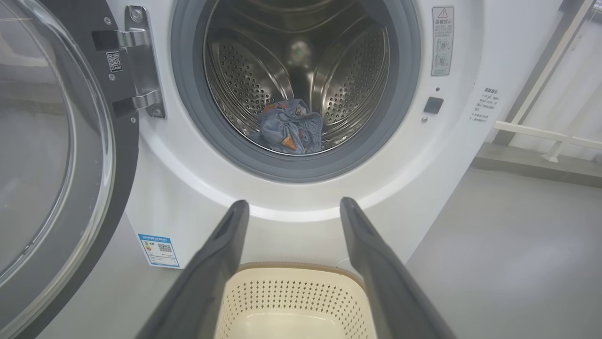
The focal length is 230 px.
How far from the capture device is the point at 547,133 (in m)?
1.259

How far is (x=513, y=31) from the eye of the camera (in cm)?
24.6

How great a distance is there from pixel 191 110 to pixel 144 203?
20.6 centimetres

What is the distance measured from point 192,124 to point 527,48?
17.52 inches

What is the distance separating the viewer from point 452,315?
526 millimetres

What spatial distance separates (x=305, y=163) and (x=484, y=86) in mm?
270

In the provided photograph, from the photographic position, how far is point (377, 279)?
0.065 m

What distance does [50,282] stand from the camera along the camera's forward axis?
0.154m

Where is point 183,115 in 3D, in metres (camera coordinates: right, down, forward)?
(-0.168, -0.074, 0.324)

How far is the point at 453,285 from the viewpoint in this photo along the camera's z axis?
598 mm

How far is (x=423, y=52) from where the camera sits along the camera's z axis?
0.913ft

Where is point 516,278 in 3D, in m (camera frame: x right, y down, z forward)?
(0.636, 0.327, 0.639)

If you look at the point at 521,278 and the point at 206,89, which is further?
the point at 521,278

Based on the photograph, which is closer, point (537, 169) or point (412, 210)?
point (412, 210)

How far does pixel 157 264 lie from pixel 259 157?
371 mm

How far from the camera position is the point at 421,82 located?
29.9cm
